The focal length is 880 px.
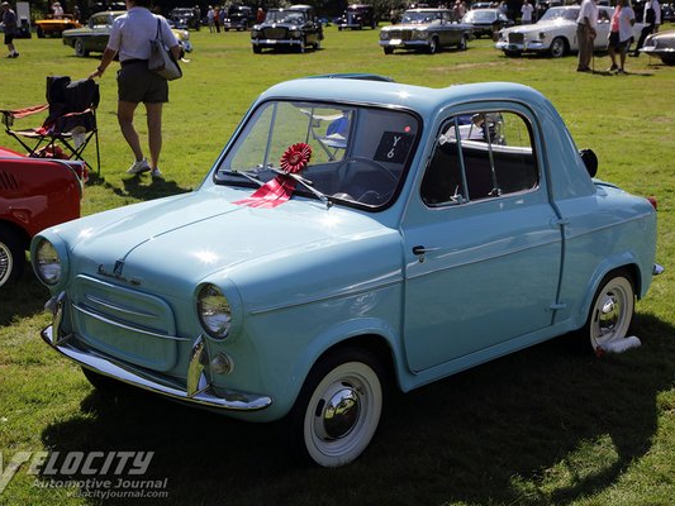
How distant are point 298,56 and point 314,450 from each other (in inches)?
1127

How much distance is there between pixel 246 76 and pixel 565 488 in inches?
806

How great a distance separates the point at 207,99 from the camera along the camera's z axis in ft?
59.5

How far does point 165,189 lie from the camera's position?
9747 mm

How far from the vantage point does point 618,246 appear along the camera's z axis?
5.30 metres

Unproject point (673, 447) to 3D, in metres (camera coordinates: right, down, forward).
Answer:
(1.66, 0.96, 4.34)

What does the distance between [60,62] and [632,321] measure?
25410mm

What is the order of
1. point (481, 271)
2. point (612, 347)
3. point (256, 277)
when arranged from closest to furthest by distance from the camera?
point (256, 277)
point (481, 271)
point (612, 347)

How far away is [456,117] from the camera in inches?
180

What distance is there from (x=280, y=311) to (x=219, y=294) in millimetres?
259

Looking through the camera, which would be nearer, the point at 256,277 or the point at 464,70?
the point at 256,277

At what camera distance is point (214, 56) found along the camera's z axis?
3172cm

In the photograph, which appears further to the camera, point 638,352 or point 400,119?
point 638,352

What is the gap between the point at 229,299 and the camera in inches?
139

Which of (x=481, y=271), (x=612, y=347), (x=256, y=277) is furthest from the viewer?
(x=612, y=347)

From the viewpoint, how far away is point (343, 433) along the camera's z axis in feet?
13.3

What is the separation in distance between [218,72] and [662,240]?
1853 cm

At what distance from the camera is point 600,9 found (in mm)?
27400

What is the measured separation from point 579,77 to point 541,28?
6246mm

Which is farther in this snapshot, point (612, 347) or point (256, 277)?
point (612, 347)

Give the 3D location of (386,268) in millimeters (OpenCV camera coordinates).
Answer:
(227, 73, 4038)

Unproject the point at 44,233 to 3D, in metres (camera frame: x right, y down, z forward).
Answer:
(-1.50, -0.10, 4.53)

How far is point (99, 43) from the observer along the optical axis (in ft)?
101
